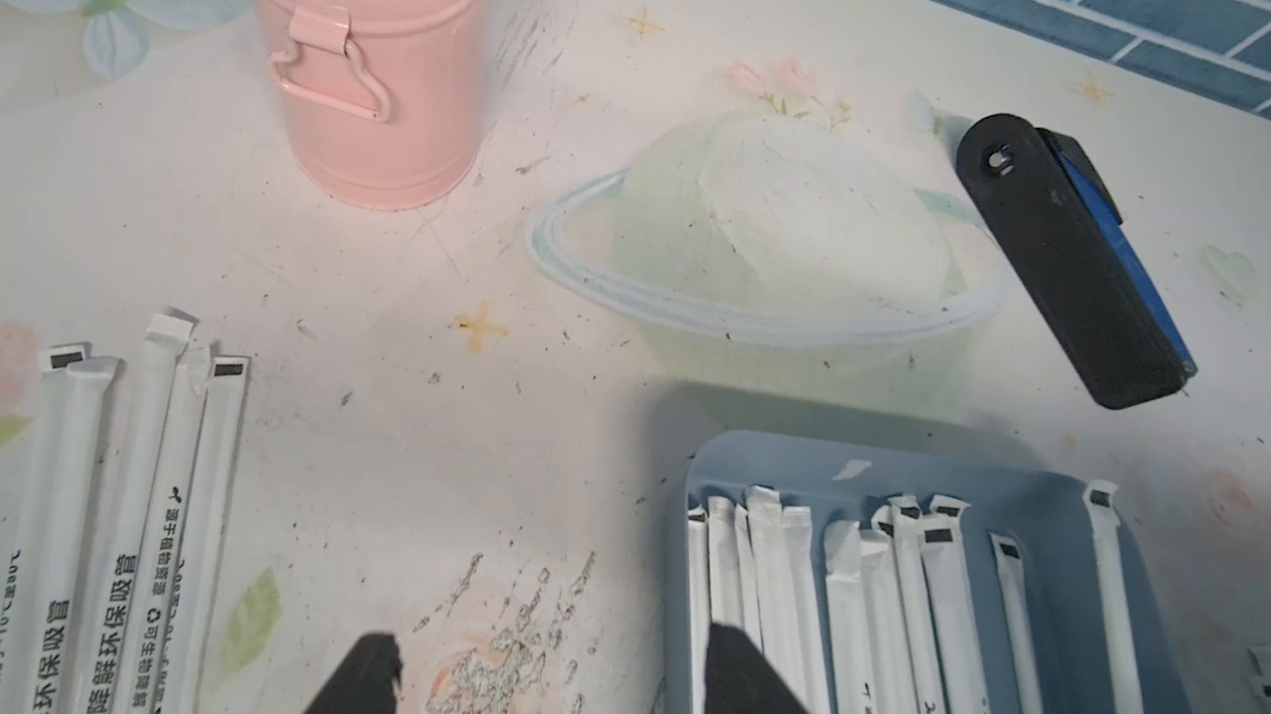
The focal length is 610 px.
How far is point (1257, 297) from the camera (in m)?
0.378
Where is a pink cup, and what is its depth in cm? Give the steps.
Location: (378, 51)
Edge pixels: (269, 70), (481, 69)
Apparent size = √((481 − 269)² + (70 − 69)²) = 212 px
Actual size ≈ 7.9 cm
Depth = focal length × actual size ÷ apparent size = 610 × 7.9 ÷ 212 = 22.7 cm
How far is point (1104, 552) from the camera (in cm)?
24.4
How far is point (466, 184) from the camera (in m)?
0.303
